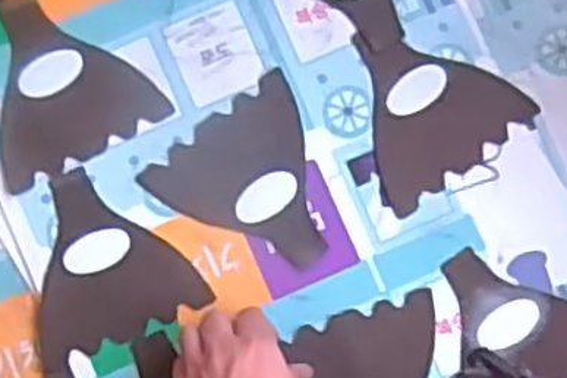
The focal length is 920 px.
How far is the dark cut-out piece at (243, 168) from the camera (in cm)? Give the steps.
Edges: (139, 184), (284, 73)
Actual span ≈ 13.1 cm
Span in the image = √((284 − 139)² + (184 − 73)²) = 183 px
Depth = focal length × actual span / span in the image = 920 × 13.1 / 183 = 65.9 cm
